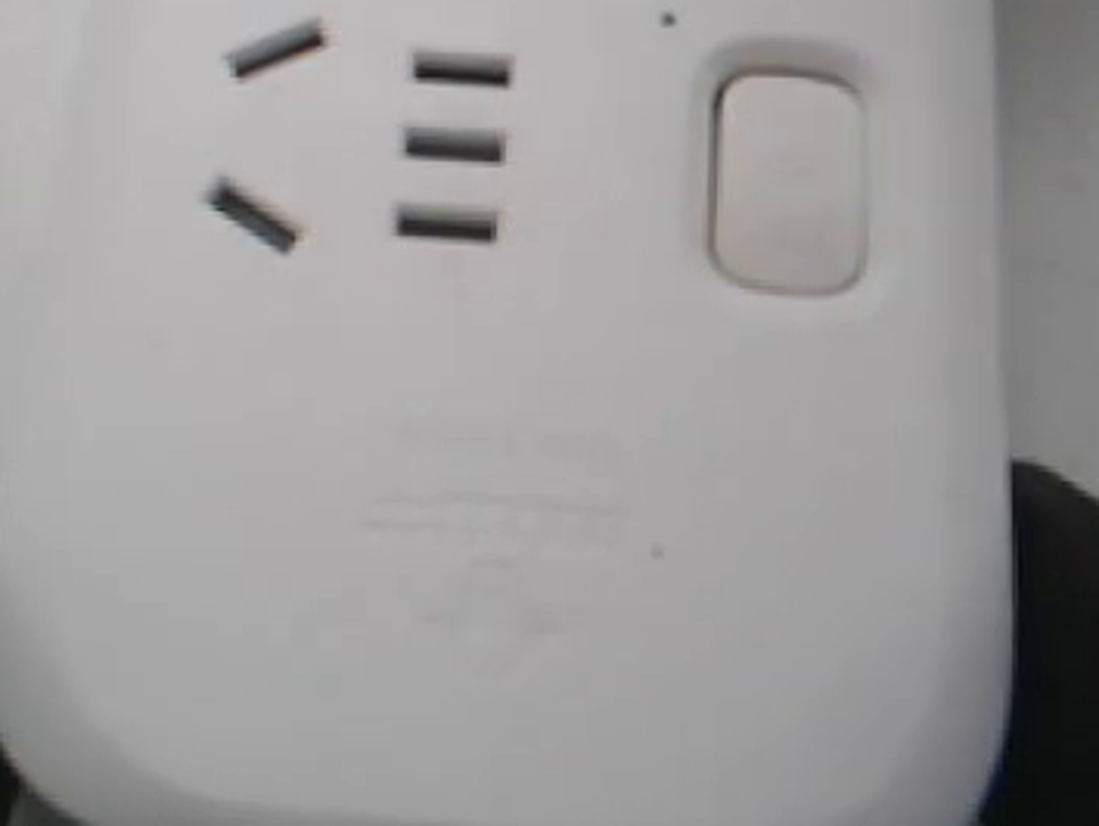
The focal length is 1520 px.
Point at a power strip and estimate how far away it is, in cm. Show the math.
Pixel: (501, 504)
Edge pixels: (57, 231), (994, 231)
Apparent size = 994 - 57 = 937 px
Actual size: about 6.6 cm
Depth = focal length * actual size / apparent size = 1520 * 6.6 / 937 = 10.7 cm
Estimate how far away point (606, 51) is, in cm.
11.0
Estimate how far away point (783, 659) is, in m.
0.096
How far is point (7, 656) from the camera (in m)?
0.097
